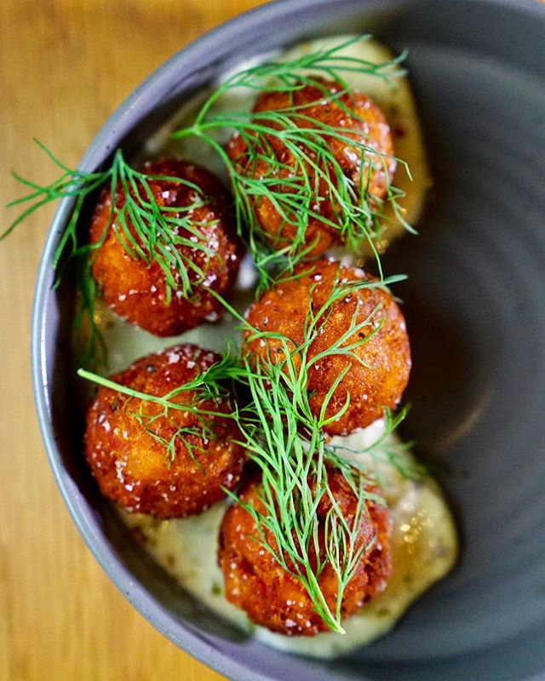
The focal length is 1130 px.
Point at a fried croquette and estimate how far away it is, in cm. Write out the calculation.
Position in the image: (146, 278)
Endpoints: (141, 326), (201, 168)
Size in the image = √((201 - 141)² + (326 - 168)²) = 169 px
Real size ≈ 3.9 cm
Distance from the camera = focal length · real size / size in the image = 1130 · 3.9 / 169 = 26.1 cm
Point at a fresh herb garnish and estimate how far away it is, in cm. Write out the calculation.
Position in the image: (293, 446)
Endpoints: (216, 293), (341, 630)
Size in the image = √((341 - 216)² + (630 - 293)²) = 359 px
Real size ≈ 8.0 cm
Distance from the camera = focal length · real size / size in the image = 1130 · 8.0 / 359 = 25.2 cm
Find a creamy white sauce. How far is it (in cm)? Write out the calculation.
Position in the image: (404, 497)
Endpoints: (293, 50), (310, 655)
Size in the image = √((310 - 293)² + (655 - 50)²) = 605 px
Real size ≈ 15.2 cm
Distance from the camera = focal length · real size / size in the image = 1130 · 15.2 / 605 = 28.4 cm
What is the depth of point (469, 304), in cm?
29.8
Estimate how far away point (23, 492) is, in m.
0.283
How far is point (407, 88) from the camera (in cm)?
28.6
